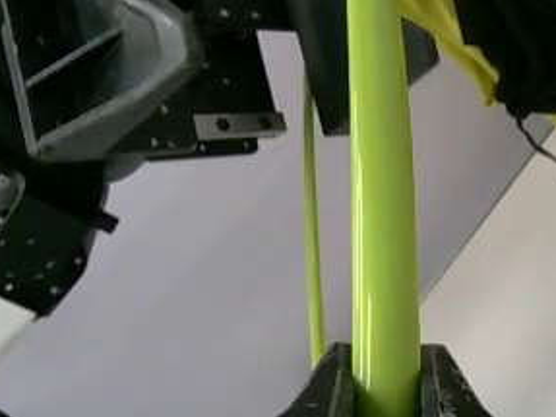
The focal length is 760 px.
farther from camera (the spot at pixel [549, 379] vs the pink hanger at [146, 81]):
not in frame
